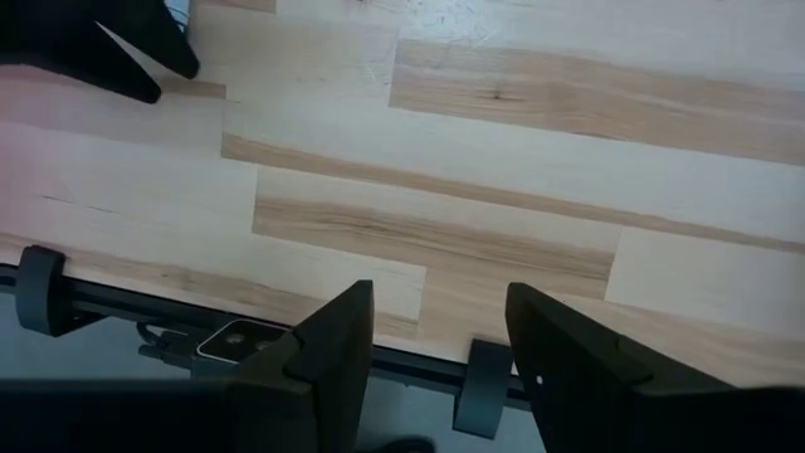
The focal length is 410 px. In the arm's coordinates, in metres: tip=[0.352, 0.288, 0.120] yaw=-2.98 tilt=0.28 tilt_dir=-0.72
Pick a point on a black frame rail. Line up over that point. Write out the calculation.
Black frame rail: at (150, 313)
Where the gripper would land: (462, 228)
Error right in the picture ~ -0.207 m
Error up in the picture ~ -0.064 m
Picture right, in the arm's axes = (cos(yaw), sin(yaw)) = (cos(-2.98), sin(-2.98)) = (-0.987, -0.161)
Picture up, in the arm's axes = (-sin(yaw), cos(yaw)) = (0.161, -0.987)
Move = error right * picture right + error up * picture up = -0.207 * (-0.987, -0.161) + (-0.064) * (0.161, -0.987) = (0.194, 0.096) m
Goal = tip + move = (0.352, 0.288) + (0.194, 0.096) = (0.546, 0.384) m
Distance to move = sqrt(0.194**2 + 0.096**2) = 0.216 m
Lined up before moving (within 0.02 m)? 0.216 >= 0.02, so no
